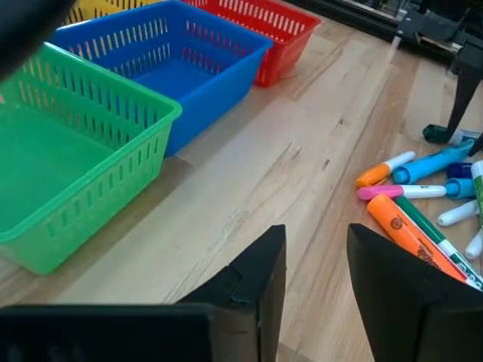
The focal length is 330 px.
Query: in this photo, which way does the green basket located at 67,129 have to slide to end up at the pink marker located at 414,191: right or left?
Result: Right
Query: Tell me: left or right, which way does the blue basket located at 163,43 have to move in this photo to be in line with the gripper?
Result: Right
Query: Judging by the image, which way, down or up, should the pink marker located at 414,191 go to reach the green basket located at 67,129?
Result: Up
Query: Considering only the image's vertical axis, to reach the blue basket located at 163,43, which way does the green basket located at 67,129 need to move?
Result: Up
